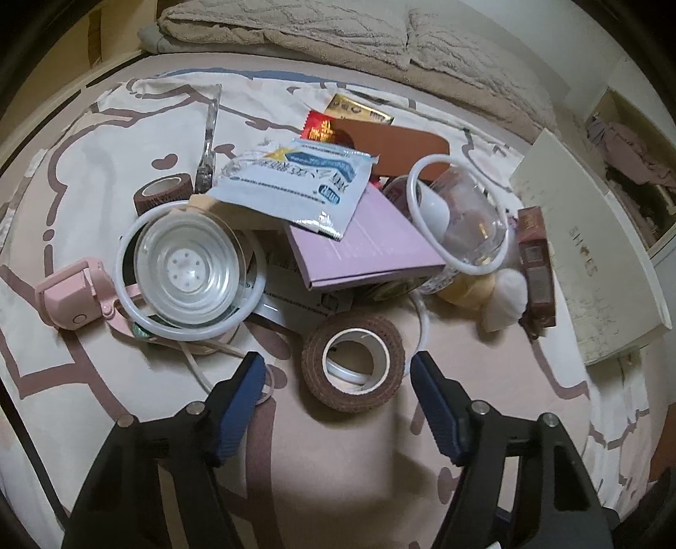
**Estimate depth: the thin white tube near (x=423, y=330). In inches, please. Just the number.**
5.9

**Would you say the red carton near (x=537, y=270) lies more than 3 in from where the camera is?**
Yes

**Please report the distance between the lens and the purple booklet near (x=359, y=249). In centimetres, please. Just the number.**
10.0

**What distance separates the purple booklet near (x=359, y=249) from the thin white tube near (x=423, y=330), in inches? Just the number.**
3.1

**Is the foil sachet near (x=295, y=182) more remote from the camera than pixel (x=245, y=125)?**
No

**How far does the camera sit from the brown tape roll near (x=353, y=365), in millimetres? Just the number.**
132

